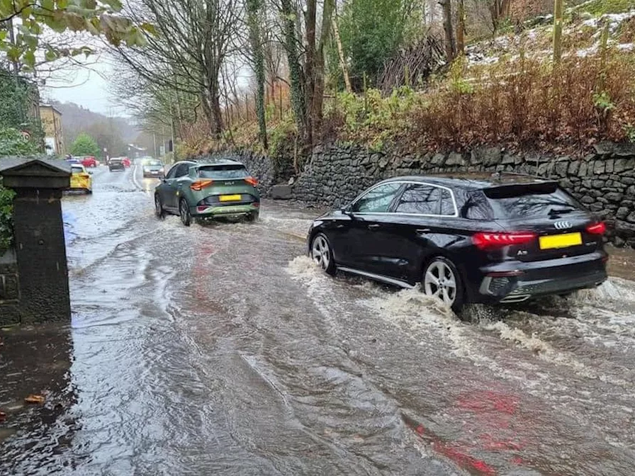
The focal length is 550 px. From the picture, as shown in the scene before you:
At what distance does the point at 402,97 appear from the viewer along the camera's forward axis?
15996 mm

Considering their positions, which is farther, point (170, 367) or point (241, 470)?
point (170, 367)

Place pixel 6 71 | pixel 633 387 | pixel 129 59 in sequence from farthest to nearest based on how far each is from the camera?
pixel 129 59, pixel 6 71, pixel 633 387

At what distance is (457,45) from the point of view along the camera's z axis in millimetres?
19209

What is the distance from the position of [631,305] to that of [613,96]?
204 inches

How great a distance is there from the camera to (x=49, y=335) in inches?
220

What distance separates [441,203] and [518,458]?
3.40 metres

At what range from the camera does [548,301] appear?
20.5 ft

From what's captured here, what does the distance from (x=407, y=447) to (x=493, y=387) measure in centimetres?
112

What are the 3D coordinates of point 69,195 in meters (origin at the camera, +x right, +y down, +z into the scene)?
(-11.49, -1.96, 25.89)

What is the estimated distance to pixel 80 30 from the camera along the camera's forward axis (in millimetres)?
3033

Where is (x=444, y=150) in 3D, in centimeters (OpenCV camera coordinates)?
(306, -211, 1326)

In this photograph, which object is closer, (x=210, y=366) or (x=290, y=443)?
(x=290, y=443)

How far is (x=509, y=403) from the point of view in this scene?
3.90m

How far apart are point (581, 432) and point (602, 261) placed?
9.40 ft

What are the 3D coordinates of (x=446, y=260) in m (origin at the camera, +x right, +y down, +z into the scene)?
(1.38, 0.24, 5.88)

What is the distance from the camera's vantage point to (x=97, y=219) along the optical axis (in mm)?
16949

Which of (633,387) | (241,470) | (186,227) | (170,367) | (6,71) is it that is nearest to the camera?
(241,470)

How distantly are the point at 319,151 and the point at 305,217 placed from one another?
386 centimetres

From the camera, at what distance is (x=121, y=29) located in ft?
9.81

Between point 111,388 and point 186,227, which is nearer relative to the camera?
point 111,388

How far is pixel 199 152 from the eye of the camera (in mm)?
37026

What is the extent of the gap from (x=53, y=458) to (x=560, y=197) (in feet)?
17.0
